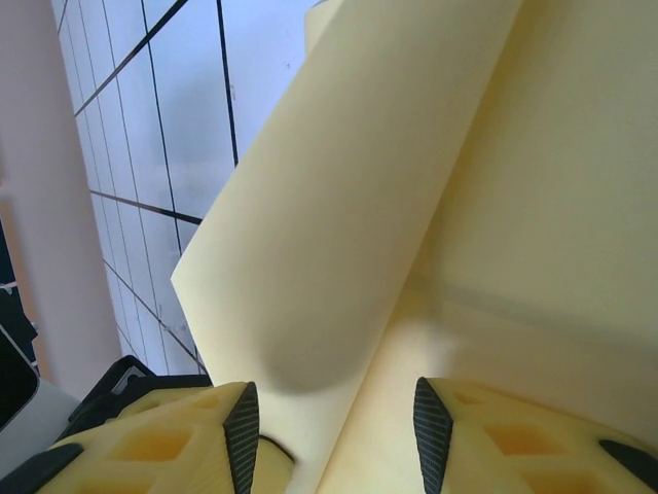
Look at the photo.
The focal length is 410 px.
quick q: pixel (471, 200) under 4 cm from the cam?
no
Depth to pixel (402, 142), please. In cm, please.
7.9
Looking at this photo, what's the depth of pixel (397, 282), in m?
0.097
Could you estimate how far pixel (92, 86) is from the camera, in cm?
40.0
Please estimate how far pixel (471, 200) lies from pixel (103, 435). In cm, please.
7.9
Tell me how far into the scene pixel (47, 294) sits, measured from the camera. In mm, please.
595
